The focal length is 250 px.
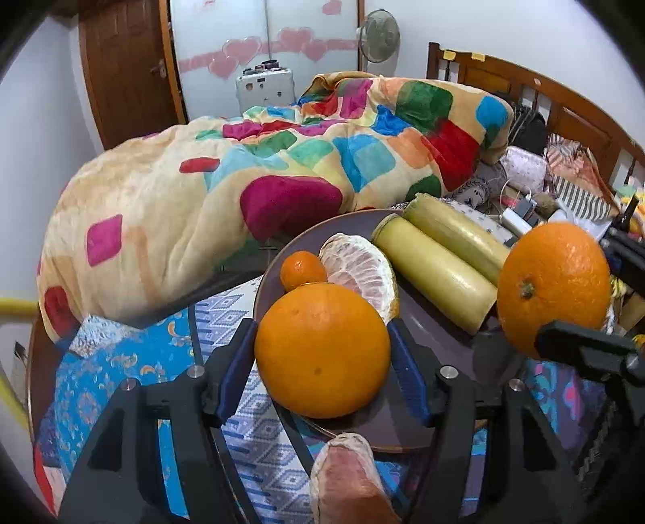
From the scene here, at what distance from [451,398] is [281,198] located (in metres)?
0.298

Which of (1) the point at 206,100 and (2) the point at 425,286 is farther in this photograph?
(1) the point at 206,100

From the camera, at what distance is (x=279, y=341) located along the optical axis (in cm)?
9.2

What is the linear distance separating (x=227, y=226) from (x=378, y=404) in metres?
0.281

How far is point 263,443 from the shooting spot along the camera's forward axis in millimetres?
113

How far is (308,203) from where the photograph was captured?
1.104 feet

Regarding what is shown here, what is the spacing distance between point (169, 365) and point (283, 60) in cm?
200.8

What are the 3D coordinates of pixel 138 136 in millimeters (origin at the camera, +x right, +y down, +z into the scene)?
(-1767, -1181, 1644)

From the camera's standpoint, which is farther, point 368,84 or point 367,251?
point 368,84

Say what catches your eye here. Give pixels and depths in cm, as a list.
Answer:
- small mandarin [302,269]: 16.3 cm
- dark round plate [445,342]: 14.5 cm
- large orange [322,350]: 9.0 cm

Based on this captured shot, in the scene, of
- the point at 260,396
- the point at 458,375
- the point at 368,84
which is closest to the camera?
the point at 458,375

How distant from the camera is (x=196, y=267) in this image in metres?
0.308

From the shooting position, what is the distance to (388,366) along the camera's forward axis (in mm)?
101

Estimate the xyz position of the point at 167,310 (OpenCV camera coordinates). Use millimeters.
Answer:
(-237, 76, 319)

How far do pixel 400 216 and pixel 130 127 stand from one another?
260.9 centimetres

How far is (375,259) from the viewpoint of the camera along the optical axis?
170 millimetres

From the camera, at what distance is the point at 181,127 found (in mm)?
644

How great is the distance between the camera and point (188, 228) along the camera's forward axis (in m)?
0.326
